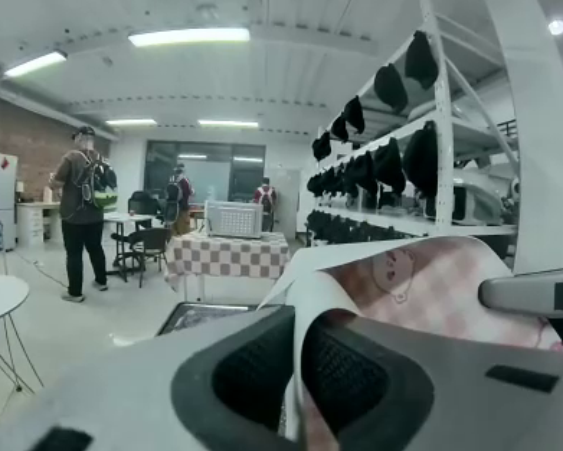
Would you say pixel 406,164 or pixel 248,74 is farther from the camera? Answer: pixel 248,74
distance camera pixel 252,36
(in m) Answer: 1.70
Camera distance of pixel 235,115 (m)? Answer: 3.95
